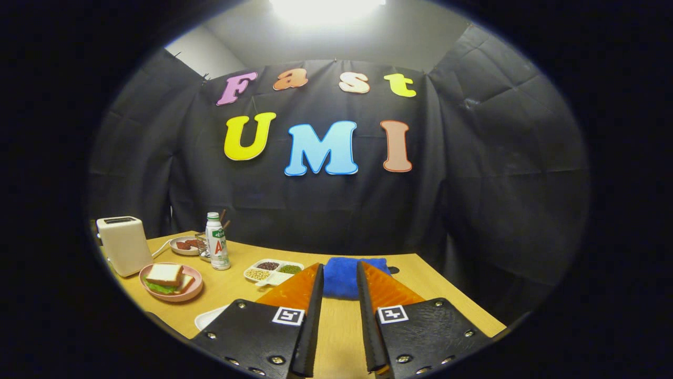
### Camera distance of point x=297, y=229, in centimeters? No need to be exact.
Roughly 78 centimeters.

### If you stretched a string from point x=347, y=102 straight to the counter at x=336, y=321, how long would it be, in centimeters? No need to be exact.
Roughly 102 centimeters.

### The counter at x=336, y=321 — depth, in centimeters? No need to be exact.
Roughly 24 centimeters.

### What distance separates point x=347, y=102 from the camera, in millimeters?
Roughly 806 millimeters.

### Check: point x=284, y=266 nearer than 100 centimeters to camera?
Yes.

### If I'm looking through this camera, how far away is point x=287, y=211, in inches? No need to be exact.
Roughly 31 inches.

